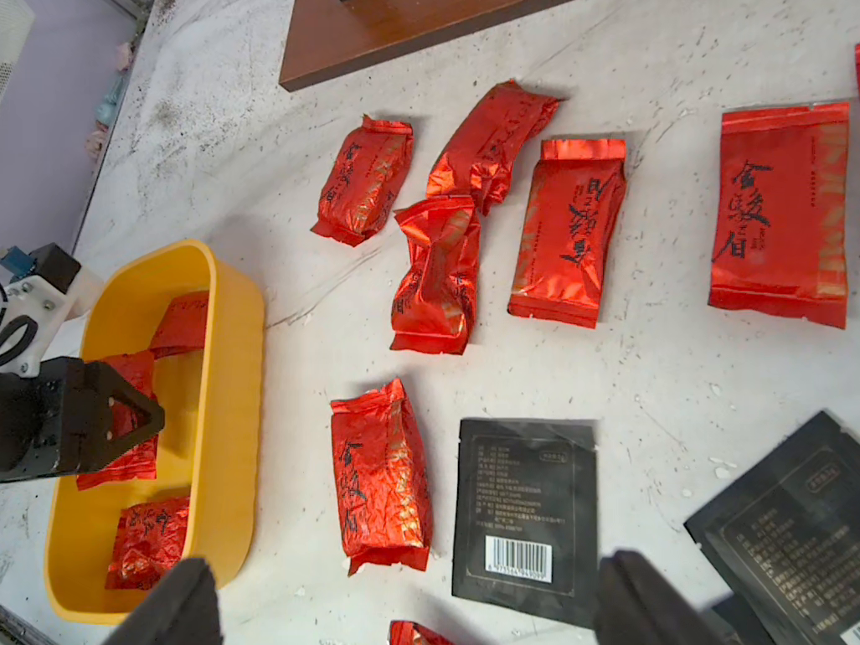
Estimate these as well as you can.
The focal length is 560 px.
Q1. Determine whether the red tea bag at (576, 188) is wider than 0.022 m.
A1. Yes.

